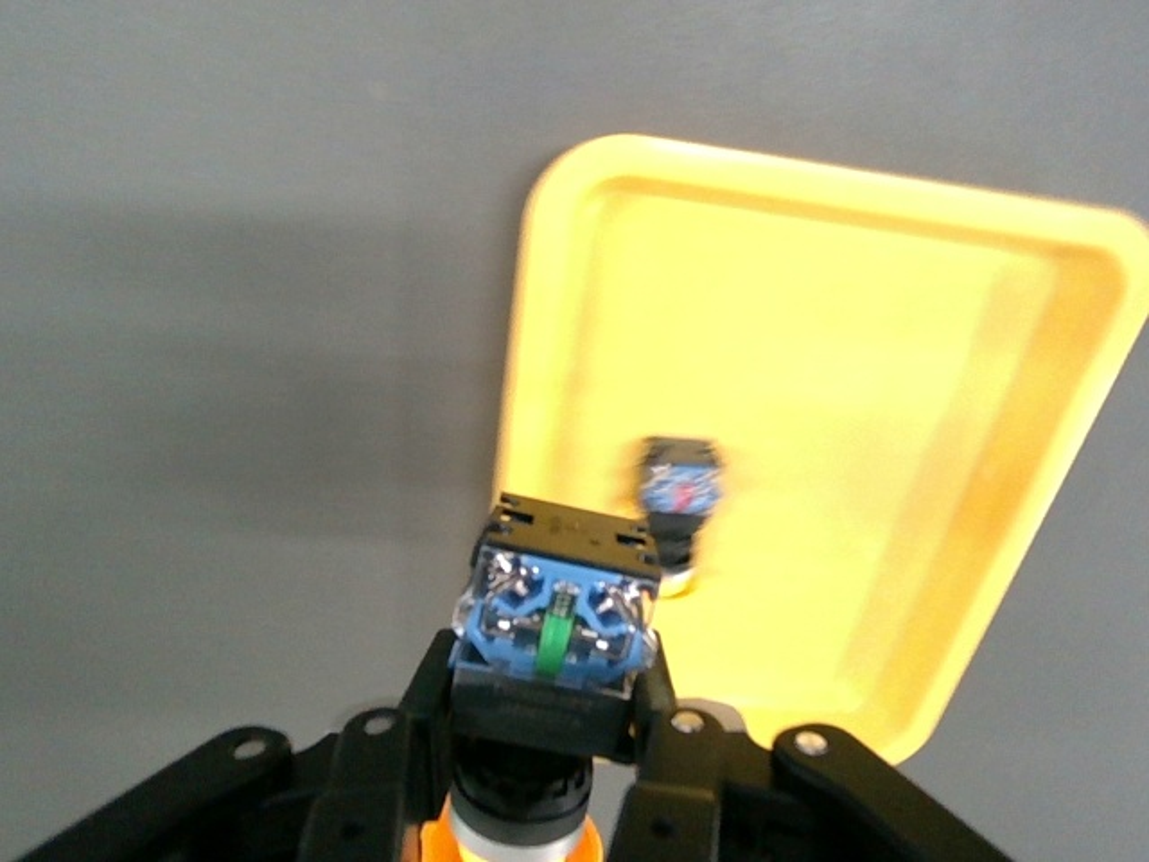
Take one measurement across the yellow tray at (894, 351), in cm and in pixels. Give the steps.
True span ≈ 26.4 cm
Opposite edges: (503, 408), (1053, 495)
Apparent span = √((1053 − 503)² + (495 − 408)²) = 557 px
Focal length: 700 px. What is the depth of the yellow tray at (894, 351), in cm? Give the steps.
Distance from the camera = focal length × true span ÷ apparent span = 700 × 26.4 ÷ 557 = 33.2 cm
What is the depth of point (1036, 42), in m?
0.270
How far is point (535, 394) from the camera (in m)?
0.296
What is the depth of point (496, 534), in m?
0.136
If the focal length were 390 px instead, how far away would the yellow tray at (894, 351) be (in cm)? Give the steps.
Distance from the camera = focal length × true span ÷ apparent span = 390 × 26.4 ÷ 557 = 18.5 cm
